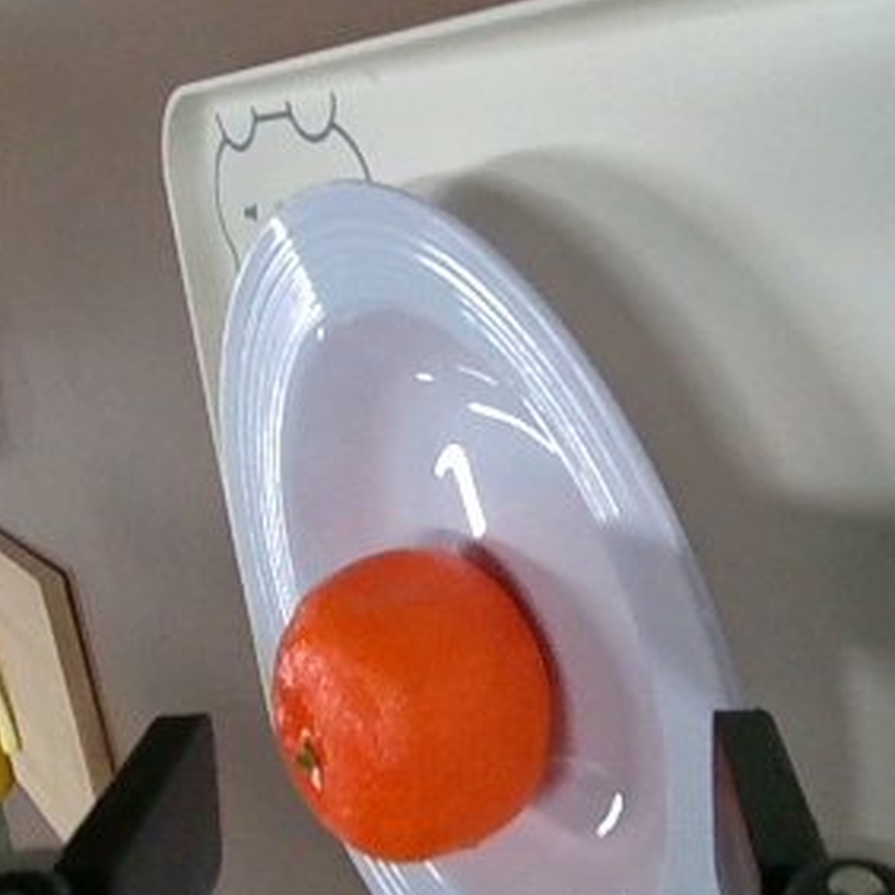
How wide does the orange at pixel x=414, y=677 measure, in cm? The width across the orange at pixel x=414, y=677 works out to 6.8 centimetres.
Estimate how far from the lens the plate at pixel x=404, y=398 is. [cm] Looking through the camera, the plate at pixel x=404, y=398 is about 34.6 centimetres away.
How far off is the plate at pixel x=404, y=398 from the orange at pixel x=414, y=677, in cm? The straight-line distance between the orange at pixel x=414, y=677 and the plate at pixel x=404, y=398 is 8.8 centimetres.
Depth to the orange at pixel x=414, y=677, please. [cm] The distance between the lens and the orange at pixel x=414, y=677 is 28.2 centimetres.
